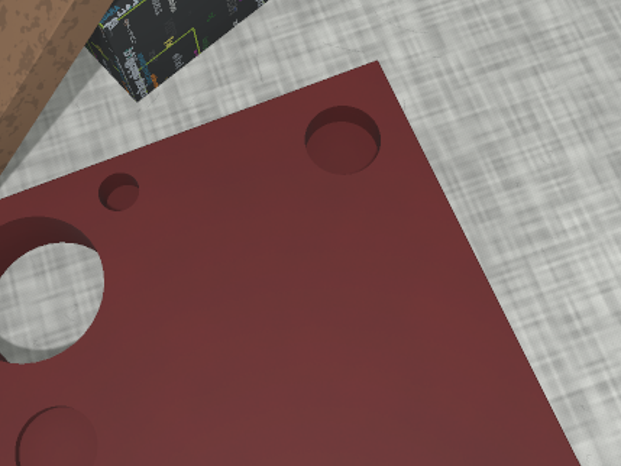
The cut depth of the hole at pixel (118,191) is 1 cm.
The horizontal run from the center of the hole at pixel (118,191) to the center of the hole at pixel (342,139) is 8 cm.
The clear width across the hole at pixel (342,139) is 3 cm.
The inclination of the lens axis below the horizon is 72°.
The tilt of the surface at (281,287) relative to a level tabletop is 0°.
